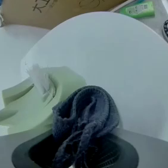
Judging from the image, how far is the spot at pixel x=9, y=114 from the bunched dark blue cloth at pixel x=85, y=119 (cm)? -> 11.3 centimetres
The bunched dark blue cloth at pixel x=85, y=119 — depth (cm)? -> 8.3 centimetres
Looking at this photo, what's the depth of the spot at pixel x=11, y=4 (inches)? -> 12.2 inches
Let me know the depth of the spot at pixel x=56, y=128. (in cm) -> 7.3 centimetres
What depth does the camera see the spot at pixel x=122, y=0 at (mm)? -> 426 millimetres
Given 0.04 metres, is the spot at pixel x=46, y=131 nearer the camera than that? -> no
